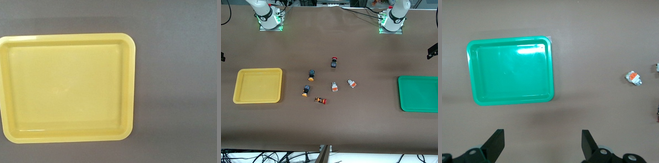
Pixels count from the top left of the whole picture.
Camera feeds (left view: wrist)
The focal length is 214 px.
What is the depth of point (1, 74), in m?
0.510
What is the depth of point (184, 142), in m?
0.588
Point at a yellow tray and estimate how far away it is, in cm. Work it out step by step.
Position in the image: (66, 87)
Opposite edges: (63, 35), (67, 142)
Size in the image = √((67 - 63)² + (142 - 35)²) = 107 px
Real size ≈ 26.3 cm
Distance from the camera = focal length × real size / size in the image = 214 × 26.3 / 107 = 52.6 cm
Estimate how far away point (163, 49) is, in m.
0.523
